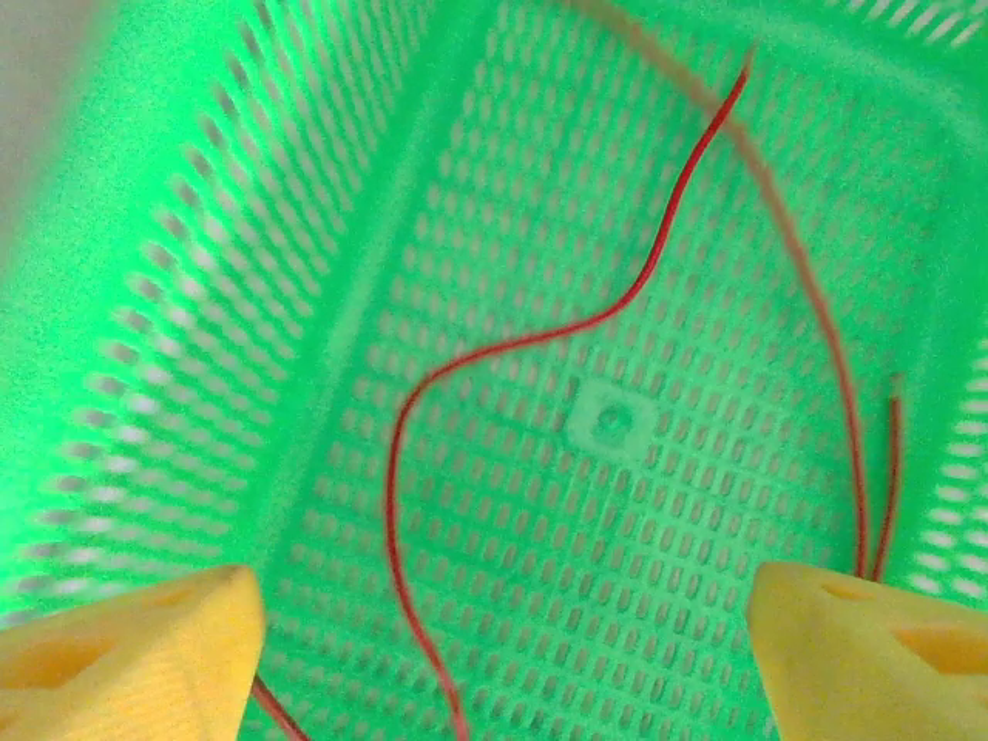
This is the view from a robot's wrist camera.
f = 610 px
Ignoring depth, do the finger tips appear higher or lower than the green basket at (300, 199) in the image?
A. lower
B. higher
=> A
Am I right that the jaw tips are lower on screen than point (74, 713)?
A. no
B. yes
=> A
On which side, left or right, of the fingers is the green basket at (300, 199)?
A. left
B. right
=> A
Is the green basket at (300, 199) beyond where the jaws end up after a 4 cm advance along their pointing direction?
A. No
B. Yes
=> B
